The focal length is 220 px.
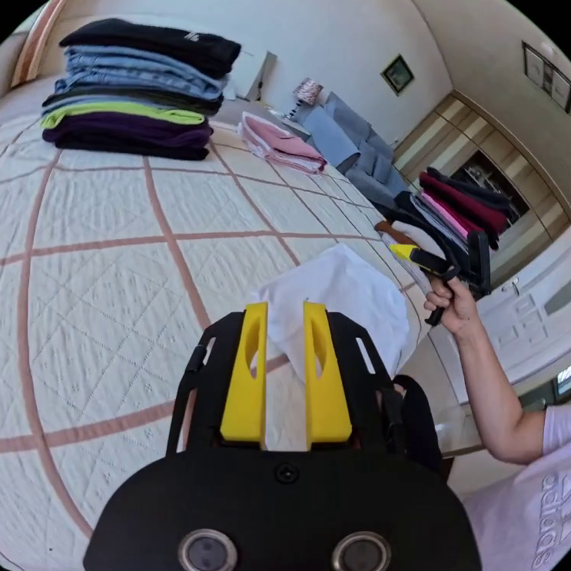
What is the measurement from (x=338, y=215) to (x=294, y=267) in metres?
0.353

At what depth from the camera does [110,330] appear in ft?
0.490

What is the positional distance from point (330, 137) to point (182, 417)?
2196 mm

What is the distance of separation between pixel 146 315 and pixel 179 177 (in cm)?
27.7

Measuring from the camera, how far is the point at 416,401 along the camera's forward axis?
383 millimetres

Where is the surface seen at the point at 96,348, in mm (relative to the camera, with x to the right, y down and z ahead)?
(-160, 49, 134)

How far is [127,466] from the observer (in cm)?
9.7

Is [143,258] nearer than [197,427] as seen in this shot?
No

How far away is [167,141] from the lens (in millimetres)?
352

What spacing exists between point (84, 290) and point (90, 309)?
0.077 feet

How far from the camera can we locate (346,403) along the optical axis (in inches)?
2.61

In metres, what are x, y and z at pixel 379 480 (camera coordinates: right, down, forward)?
(0.025, 0.050, 0.038)

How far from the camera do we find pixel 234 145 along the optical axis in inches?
22.08

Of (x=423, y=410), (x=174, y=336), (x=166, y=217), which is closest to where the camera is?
(x=174, y=336)

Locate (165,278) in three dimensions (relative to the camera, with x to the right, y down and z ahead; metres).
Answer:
(-0.128, -0.010, 0.210)

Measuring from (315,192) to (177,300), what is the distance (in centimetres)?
55.4

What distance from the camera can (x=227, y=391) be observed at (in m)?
0.070

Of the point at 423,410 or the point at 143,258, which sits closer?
the point at 143,258

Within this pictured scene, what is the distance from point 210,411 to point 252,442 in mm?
18

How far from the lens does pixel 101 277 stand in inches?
6.67

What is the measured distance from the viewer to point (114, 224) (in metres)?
0.212

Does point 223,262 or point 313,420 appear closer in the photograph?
point 313,420

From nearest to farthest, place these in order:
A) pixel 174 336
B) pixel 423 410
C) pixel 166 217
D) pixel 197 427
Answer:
1. pixel 197 427
2. pixel 174 336
3. pixel 166 217
4. pixel 423 410
